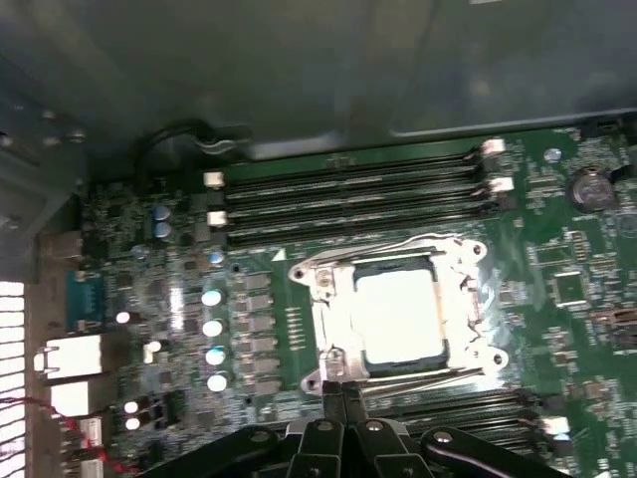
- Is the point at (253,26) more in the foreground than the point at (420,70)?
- yes
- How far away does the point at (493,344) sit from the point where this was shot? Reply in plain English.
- The point at (493,344) sits about 198 mm away.
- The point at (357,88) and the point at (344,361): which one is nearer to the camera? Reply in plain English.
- Going with the point at (357,88).
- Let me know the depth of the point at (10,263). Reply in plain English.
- That's 161 mm.
